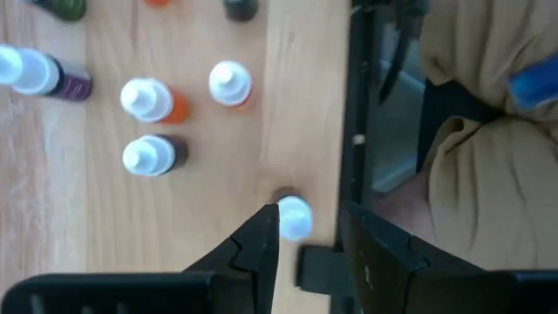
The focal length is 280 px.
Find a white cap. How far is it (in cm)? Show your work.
Position in the image: (229, 75)
Edges: (230, 61), (230, 105)
Apparent span = 105 − 61 = 44 px
True span ≈ 1.8 cm
Depth = focal length × true span ÷ apparent span = 280 × 1.8 ÷ 44 = 11.5 cm
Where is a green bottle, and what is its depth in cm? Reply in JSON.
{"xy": [64, 13], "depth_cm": 13.2}
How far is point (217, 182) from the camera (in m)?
0.148
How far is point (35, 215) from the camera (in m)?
0.143
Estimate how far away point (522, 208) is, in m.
0.367
